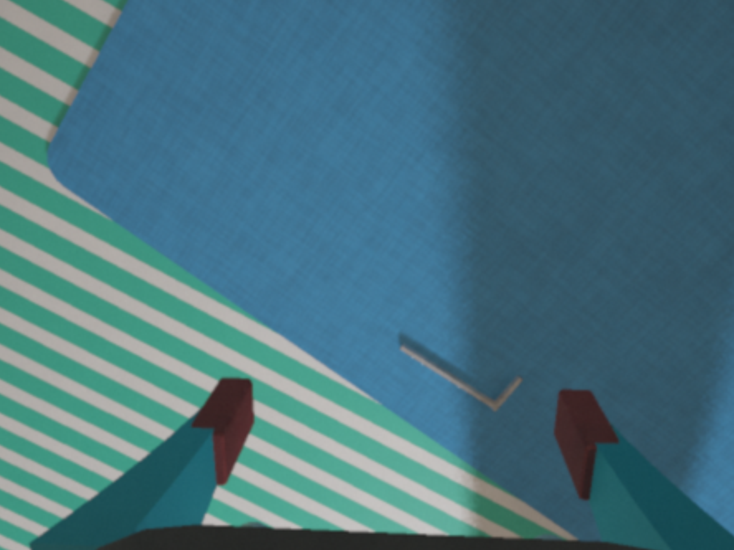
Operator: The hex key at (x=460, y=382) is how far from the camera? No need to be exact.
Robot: The hex key at (x=460, y=382) is at a depth of 23 cm.
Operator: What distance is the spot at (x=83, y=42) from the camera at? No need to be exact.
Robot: From the viewpoint of this photo, the spot at (x=83, y=42) is 21 cm away.
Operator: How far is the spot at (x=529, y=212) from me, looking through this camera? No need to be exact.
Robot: The range from the camera to the spot at (x=529, y=212) is 21 cm.
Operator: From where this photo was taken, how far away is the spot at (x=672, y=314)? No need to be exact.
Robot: The z-distance from the camera to the spot at (x=672, y=314) is 22 cm.
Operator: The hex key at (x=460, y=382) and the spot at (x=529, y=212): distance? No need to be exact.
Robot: Taking depth into account, the hex key at (x=460, y=382) and the spot at (x=529, y=212) are 7 cm apart.
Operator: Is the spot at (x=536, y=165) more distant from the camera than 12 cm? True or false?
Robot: true
